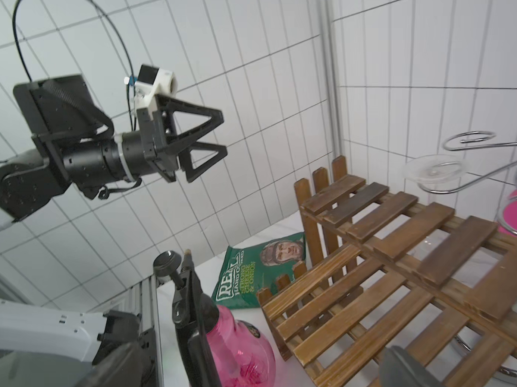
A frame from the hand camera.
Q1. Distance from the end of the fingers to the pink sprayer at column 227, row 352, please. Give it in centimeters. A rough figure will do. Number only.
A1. 31

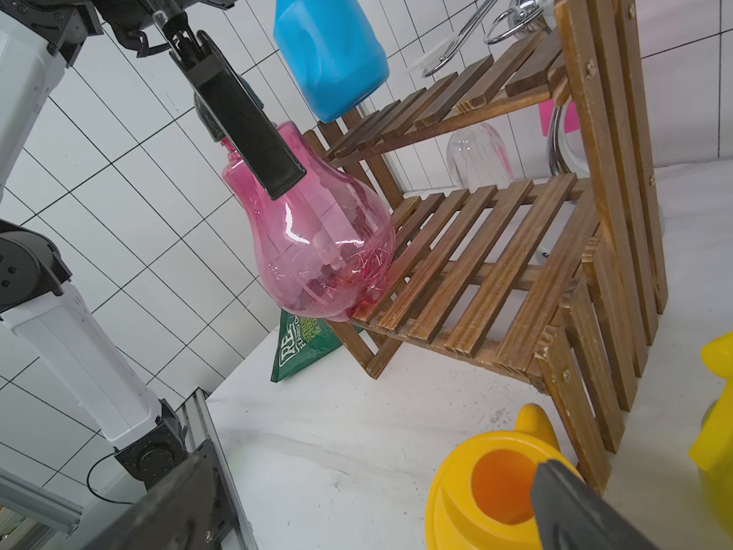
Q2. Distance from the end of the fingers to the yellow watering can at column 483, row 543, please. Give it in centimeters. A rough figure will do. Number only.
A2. 13

